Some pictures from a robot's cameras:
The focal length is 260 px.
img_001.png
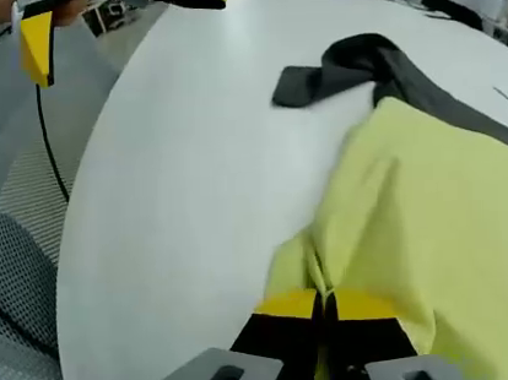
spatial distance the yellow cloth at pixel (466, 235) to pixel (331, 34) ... 40 cm
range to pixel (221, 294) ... 13 cm
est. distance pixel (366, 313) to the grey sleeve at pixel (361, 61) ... 28 cm
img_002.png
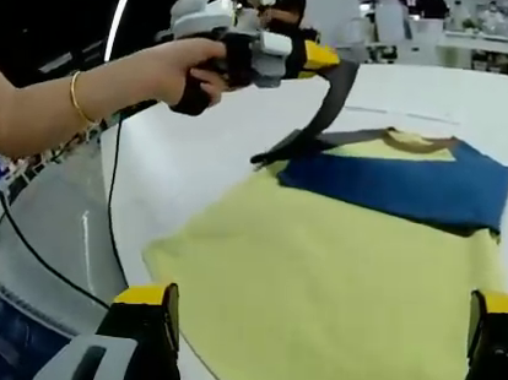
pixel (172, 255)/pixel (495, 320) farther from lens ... pixel (172, 255)
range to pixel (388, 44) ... 193 cm
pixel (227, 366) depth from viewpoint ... 18 cm
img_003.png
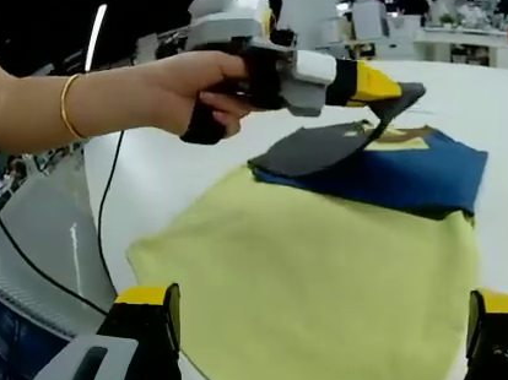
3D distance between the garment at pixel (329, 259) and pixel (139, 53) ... 571 cm
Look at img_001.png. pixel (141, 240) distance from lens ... 15 cm
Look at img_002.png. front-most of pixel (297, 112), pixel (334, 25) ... pixel (297, 112)
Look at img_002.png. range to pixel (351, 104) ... 59 cm
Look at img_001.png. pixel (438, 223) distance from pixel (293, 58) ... 27 cm
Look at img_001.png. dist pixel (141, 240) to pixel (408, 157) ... 18 cm
